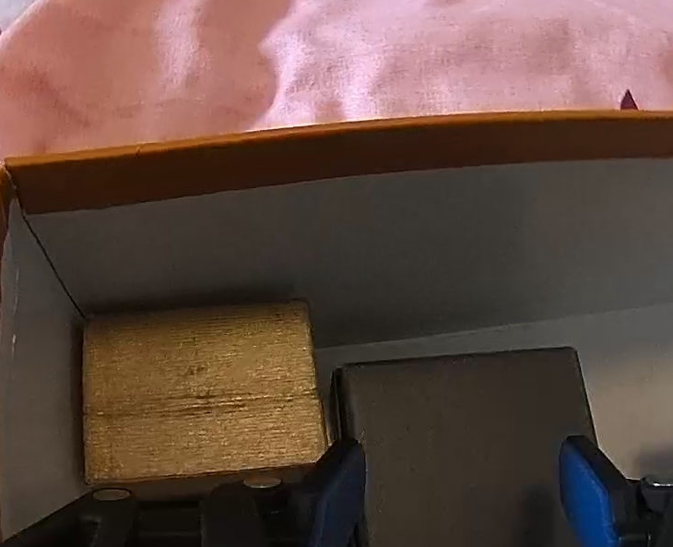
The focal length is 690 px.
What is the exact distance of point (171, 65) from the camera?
25.1 centimetres

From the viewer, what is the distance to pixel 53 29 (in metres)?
0.24

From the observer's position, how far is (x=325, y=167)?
13.9cm

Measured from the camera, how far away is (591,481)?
0.11m

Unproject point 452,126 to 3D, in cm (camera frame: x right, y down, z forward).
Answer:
(2.2, -2.9, 13.4)

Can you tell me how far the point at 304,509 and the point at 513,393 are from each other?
0.343ft

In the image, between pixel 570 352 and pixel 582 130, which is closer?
pixel 582 130

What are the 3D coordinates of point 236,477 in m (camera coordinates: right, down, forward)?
(-0.025, 0.048, 0.158)

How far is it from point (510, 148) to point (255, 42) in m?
0.15

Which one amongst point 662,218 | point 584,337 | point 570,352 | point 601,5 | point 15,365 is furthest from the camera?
point 601,5

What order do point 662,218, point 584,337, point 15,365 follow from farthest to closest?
point 584,337 → point 662,218 → point 15,365

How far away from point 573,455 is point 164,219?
9.7 centimetres

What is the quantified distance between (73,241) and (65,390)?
0.04 m

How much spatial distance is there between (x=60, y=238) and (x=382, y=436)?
0.323 feet

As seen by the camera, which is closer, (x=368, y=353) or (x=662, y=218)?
(x=662, y=218)

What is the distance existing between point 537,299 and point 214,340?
106 mm

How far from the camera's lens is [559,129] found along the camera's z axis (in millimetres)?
138

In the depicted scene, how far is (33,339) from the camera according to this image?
132mm

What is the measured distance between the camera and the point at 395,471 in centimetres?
18.1

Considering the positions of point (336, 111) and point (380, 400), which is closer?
point (380, 400)

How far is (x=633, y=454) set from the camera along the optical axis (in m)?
0.22

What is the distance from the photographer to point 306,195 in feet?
0.48

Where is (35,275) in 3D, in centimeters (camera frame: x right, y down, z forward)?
(-6.5, 0.0, 13.8)
